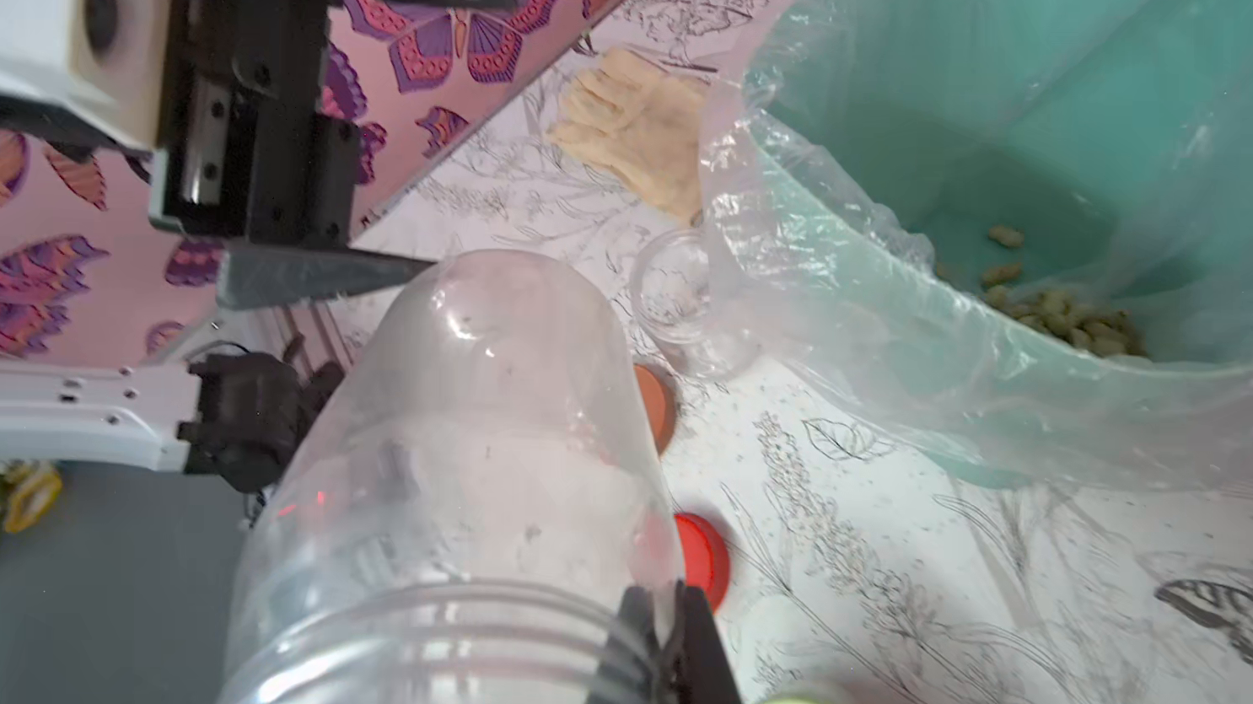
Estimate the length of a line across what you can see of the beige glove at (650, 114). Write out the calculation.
Real size ≈ 12.3 cm
Edge pixels: (617, 175), (673, 75)
Size in the image = √((673 − 617)² + (175 − 75)²) = 115 px
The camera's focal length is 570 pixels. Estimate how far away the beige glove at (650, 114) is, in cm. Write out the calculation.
Distance from the camera = focal length × real size ÷ size in the image = 570 × 12.3 ÷ 115 = 61.0 cm
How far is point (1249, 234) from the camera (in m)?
0.28
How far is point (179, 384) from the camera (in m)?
0.46
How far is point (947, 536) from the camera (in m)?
0.37
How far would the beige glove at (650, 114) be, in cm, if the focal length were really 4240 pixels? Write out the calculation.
Distance from the camera = focal length × real size ÷ size in the image = 4240 × 12.3 ÷ 115 = 453.5 cm
